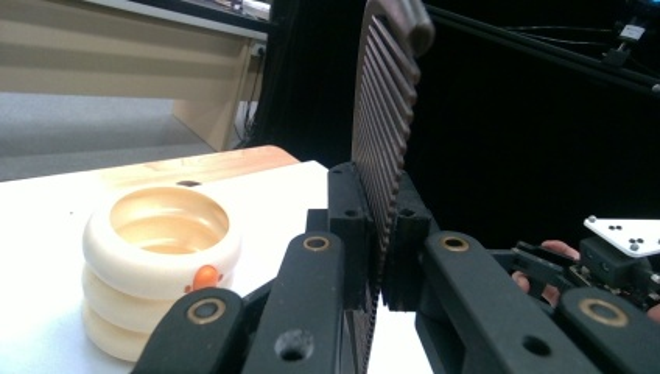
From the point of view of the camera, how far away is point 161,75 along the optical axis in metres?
1.524

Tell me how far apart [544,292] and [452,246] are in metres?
0.324

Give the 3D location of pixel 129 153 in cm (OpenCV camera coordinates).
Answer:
(-100.1, -17.0, 168.3)

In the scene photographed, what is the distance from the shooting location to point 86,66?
1292 millimetres

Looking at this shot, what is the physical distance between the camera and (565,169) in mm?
986

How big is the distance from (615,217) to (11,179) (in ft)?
6.758

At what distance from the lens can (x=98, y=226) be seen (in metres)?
0.209

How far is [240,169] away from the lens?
0.565 meters

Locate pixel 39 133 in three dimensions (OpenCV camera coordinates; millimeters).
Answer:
(-1376, -257, 1589)

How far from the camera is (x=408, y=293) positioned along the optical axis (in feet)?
0.289

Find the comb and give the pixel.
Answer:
(386, 117)

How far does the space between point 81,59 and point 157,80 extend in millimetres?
300

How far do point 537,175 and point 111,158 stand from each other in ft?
5.832

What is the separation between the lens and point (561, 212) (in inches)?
40.00

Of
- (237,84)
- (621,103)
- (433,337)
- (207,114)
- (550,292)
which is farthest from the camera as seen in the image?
(207,114)

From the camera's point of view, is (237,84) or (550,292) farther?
(237,84)

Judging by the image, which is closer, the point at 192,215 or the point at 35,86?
the point at 192,215

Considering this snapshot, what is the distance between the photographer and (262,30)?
4.462ft
